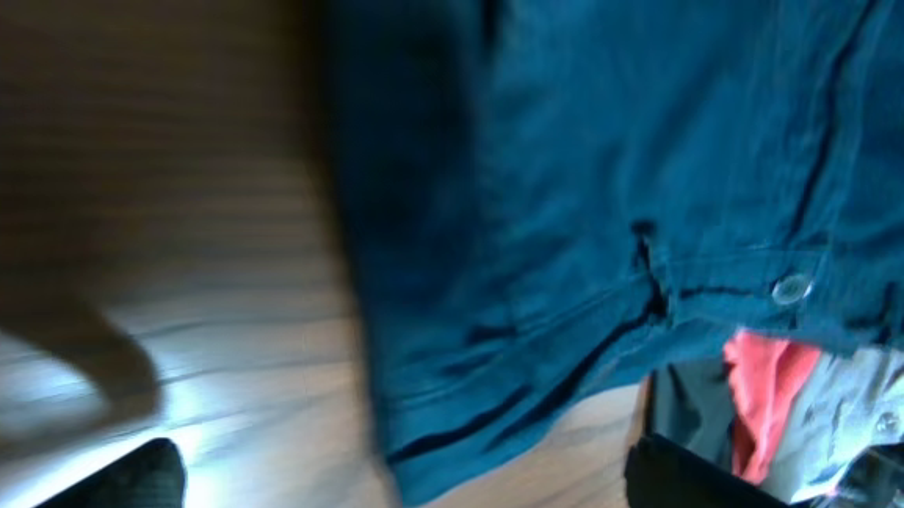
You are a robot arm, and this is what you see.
How much lateral travel brings the tool tip in line with the red cloth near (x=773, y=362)? Roughly is fine. Answer: Just about 19 centimetres right.
Along the gripper's pointing direction, how far is the fingertip plane from the red cloth? Roughly is fine. Answer: Approx. 15 centimetres.
how far in front of the tool tip is the dark blue garment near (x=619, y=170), along the approach
Roughly is fine. Answer: 9 centimetres.
Which direction, up or down in its own view, must the hand go to point right at the dark blue garment? Answer: It's up.
quick check: the dark blue garment left or right of the tool tip Answer: Right!
